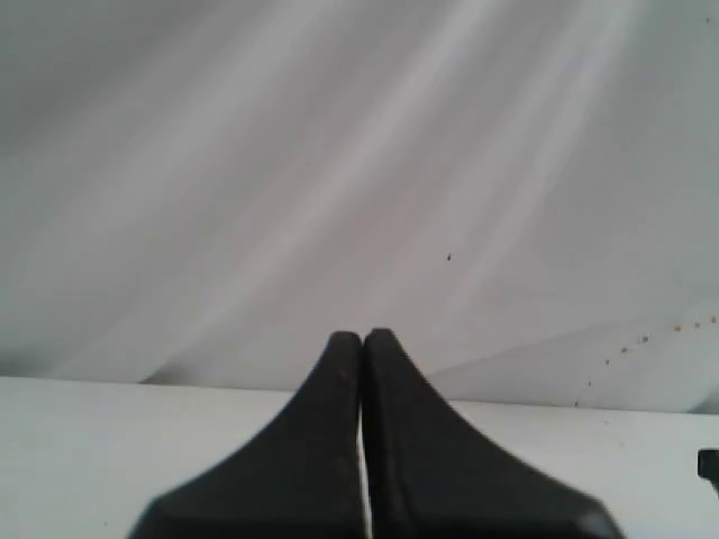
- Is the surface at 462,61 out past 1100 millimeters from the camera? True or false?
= False.
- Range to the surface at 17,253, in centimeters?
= 59.0
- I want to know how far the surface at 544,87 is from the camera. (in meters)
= 0.540
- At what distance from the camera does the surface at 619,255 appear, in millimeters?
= 594
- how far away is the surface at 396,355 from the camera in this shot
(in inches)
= 4.0
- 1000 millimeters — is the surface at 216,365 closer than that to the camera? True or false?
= True.
